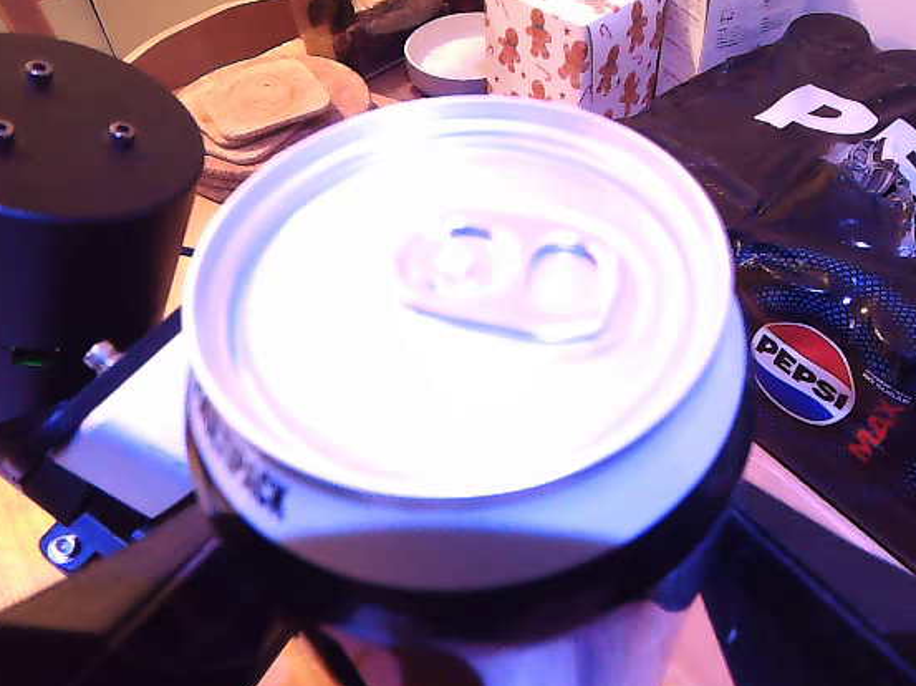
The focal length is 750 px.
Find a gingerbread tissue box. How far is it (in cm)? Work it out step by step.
Pixel: (559, 47)
Opposite edges: (486, 29), (659, 46)
Size in the image = √((659 - 486)² + (46 - 29)²) = 174 px
Real size ≈ 14.4 cm
Depth = focal length · real size / size in the image = 750 · 14.4 / 174 = 62.1 cm
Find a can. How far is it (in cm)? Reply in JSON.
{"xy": [467, 423], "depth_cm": 7.6}
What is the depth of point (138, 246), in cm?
15.8
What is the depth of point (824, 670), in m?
0.087
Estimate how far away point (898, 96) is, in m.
0.473
